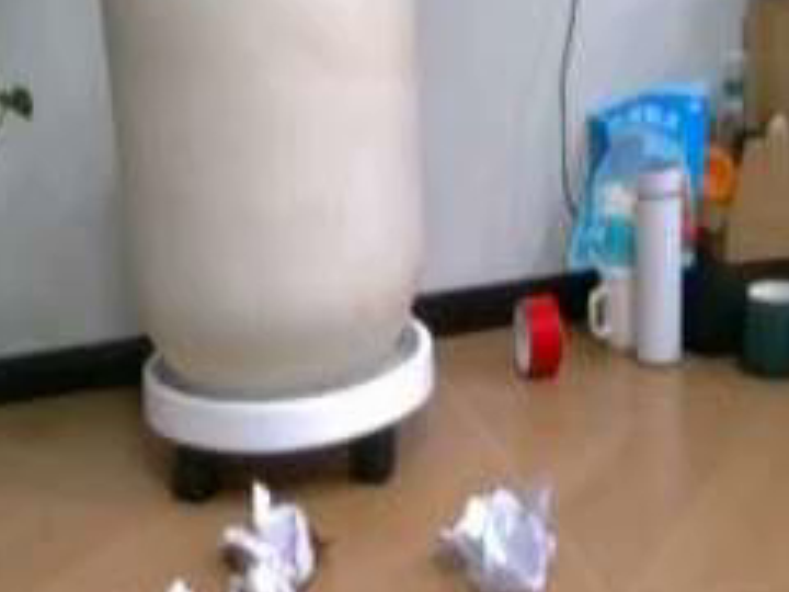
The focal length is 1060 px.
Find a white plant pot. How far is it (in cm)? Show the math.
Location: (267, 143)
Endpoints: (122, 178), (414, 155)
Apparent span = √((414 - 122)² + (178 - 155)²) = 293 px
True span ≈ 35.4 cm
Distance from the camera = focal length · true span / apparent span = 1060 · 35.4 / 293 = 128.1 cm
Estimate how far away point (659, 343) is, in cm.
157.6
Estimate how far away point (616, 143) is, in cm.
169.8
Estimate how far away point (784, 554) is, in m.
1.071
